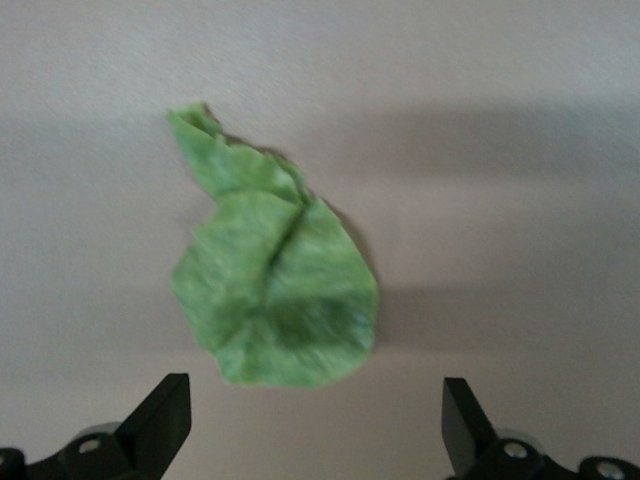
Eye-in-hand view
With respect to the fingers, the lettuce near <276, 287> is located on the left.
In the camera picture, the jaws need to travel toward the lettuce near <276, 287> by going up.
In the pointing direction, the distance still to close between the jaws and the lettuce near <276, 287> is 2.1 inches.
